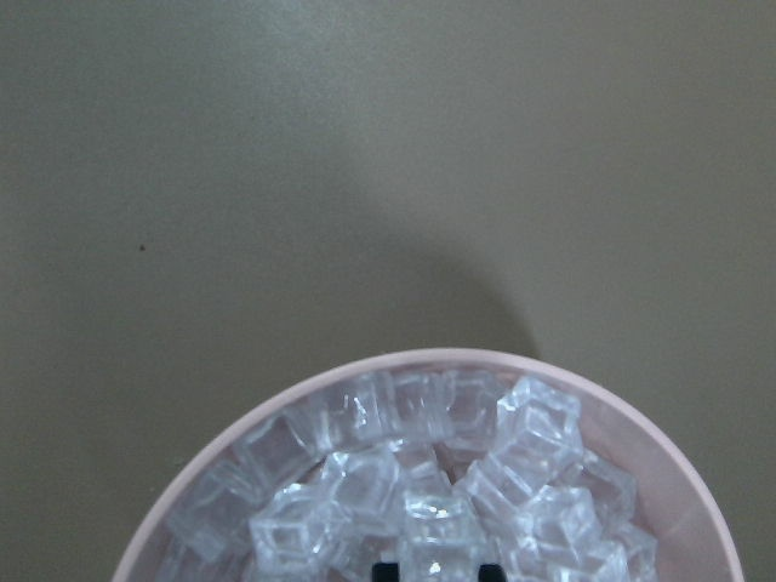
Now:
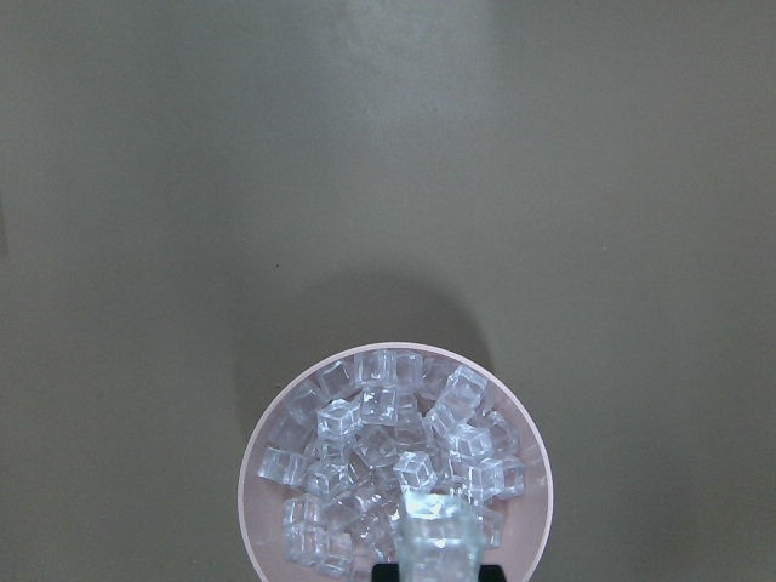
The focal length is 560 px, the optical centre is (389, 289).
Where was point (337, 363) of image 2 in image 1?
[273, 417]
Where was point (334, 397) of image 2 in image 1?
[275, 485]
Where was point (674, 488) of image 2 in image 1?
out of view
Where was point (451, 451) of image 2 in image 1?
[518, 538]
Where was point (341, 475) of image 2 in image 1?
out of view
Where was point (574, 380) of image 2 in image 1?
[671, 363]
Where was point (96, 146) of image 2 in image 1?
out of view
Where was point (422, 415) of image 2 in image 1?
[451, 479]
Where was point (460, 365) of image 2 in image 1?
[520, 377]
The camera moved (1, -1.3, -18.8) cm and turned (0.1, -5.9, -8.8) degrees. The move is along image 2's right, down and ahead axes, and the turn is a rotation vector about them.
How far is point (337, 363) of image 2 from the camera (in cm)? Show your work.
Same point in image 1: (273, 417)
Lens distortion: small
With the camera's turn undone = (273, 417) rotated by (-0.1, 5.9, 8.8) degrees = (314, 401)
Disparity in y = 401 − 363 = 38 px
Pixels from centre = 401 − 289 = 112 px
Depth = (focal length × move down − pixels from centre × move ahead) / disparity = (560 × (-1.3) − 112 × (-18.8)) / 38 = (-728 − (-2105.6)) / 38 = 1377.6 / 38 = 36.3 cm
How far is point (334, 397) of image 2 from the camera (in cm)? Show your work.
Same point in image 1: (275, 485)
Lens distortion: small
With the camera's turn undone = (275, 485) rotated by (-0.1, 5.9, 8.8) degrees = (306, 468)
Disparity in y = 468 − 397 = 71 px
Pixels from centre = 468 − 289 = 179 px
Depth = (focal length × move down − pixels from centre × move ahead) / disparity = (560 × (-1.3) − 179 × (-18.8)) / 71 = (-728 − (-3365.2)) / 71 = 2637.2 / 71 = 37.1 cm
